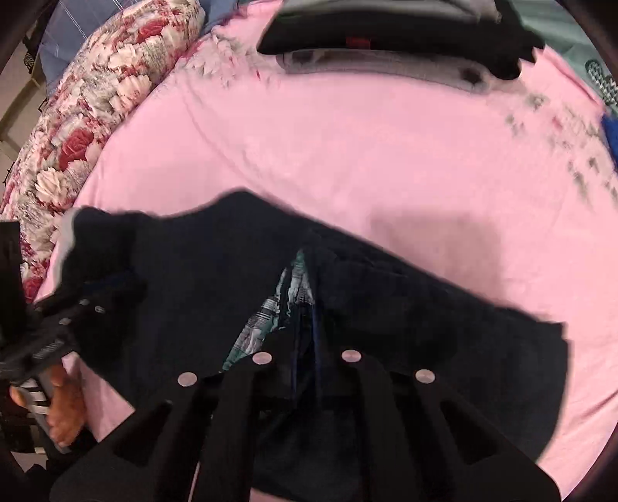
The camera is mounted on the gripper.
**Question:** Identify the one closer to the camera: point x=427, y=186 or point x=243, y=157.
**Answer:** point x=427, y=186

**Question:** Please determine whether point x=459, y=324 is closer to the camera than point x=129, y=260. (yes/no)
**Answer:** Yes.

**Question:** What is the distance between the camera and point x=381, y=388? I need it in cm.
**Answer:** 5.9

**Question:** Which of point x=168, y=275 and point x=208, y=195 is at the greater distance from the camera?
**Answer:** point x=208, y=195

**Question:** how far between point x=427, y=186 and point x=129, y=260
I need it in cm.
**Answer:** 23.9

